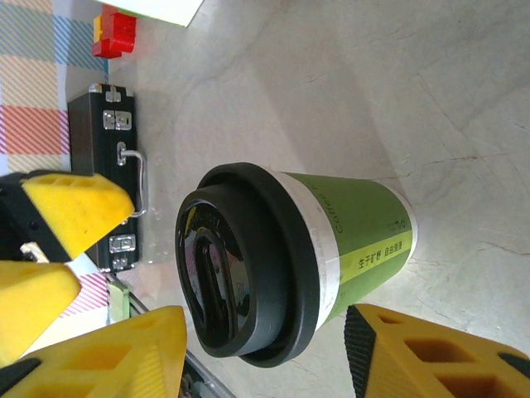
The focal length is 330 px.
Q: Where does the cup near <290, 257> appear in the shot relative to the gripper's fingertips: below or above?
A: above
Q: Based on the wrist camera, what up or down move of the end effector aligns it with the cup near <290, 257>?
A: 0.007m up
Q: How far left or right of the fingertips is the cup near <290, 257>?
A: 0.008m right
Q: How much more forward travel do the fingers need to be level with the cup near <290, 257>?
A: 0.022m
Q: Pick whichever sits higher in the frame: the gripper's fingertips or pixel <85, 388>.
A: the gripper's fingertips
